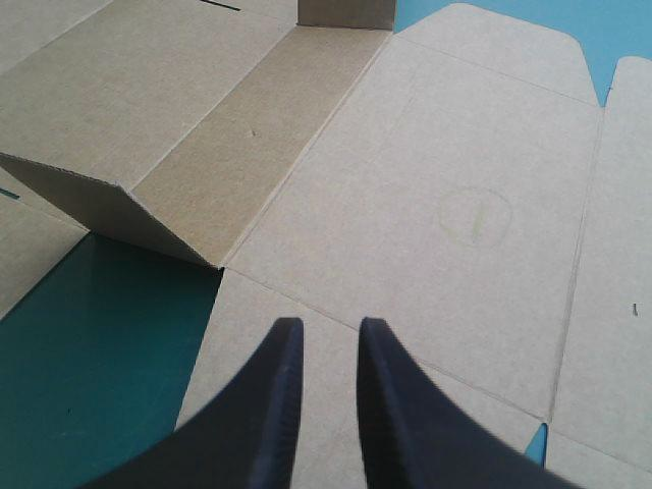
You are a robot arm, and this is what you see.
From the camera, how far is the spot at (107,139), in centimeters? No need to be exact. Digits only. 37
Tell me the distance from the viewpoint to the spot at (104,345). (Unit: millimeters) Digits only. 266
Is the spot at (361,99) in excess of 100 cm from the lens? no
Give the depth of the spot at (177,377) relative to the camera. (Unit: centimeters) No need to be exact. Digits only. 26
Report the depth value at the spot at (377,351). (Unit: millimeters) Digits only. 100
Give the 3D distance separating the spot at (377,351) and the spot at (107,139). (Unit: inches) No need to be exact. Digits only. 13
